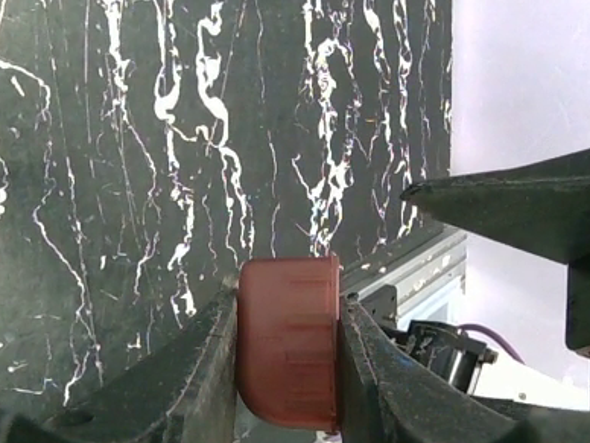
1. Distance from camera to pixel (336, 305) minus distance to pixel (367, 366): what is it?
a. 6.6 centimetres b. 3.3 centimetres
b
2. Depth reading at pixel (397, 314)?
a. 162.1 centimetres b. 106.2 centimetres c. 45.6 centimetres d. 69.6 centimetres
d
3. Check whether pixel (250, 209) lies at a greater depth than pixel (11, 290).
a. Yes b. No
a
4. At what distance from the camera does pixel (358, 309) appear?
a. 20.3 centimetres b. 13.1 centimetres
b
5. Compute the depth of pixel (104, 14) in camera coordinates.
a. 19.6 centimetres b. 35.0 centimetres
b
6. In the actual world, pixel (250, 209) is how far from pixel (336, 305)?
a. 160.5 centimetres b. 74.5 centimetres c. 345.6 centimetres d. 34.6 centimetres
d
